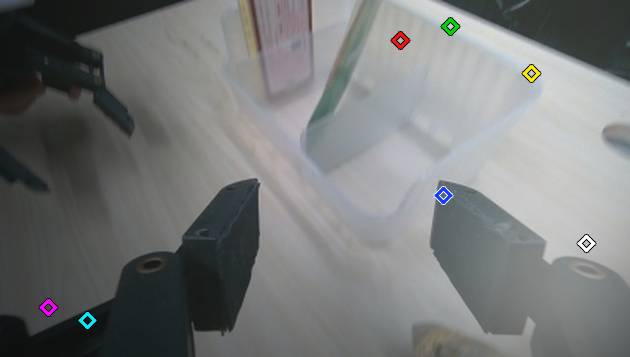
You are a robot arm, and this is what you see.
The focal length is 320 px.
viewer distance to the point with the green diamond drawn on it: 426 mm
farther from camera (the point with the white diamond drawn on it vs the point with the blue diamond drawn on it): The point with the white diamond drawn on it
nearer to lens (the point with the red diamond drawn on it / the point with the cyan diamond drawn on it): The point with the cyan diamond drawn on it
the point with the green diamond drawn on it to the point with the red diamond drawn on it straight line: 192 mm
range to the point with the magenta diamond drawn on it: 222 mm
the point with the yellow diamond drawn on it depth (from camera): 210 mm
